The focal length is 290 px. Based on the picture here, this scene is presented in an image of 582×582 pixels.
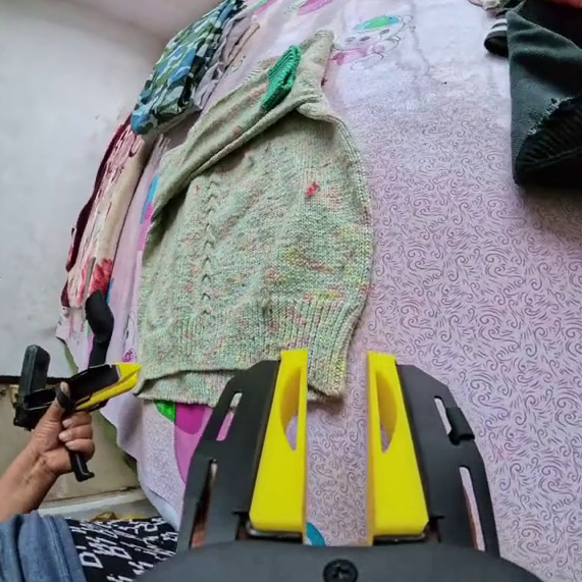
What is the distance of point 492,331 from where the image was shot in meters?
0.17

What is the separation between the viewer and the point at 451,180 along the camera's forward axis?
0.704ft

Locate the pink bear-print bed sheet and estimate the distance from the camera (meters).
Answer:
(496,302), 0.169 meters

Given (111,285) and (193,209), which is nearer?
(193,209)

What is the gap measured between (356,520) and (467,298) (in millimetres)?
202

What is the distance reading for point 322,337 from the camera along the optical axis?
0.24 m

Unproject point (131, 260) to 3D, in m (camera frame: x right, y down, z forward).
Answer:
(-0.428, -0.096, 0.728)

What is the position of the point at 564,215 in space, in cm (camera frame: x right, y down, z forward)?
(19.3, -6.8, 14.7)

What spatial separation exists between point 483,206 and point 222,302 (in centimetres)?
30.0

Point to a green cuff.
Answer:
(281, 77)

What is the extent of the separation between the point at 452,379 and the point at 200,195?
1.424 feet

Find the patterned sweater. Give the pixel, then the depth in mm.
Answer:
(260, 240), 341 mm

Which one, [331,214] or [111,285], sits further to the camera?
[111,285]

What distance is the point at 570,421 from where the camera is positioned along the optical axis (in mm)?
110

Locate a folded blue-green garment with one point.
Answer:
[184, 61]

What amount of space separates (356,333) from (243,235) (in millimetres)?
203

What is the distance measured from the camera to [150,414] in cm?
43.6

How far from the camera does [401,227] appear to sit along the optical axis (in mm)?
235

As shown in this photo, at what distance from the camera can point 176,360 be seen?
0.39m

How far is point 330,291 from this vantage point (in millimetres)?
255

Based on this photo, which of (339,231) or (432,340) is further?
(339,231)
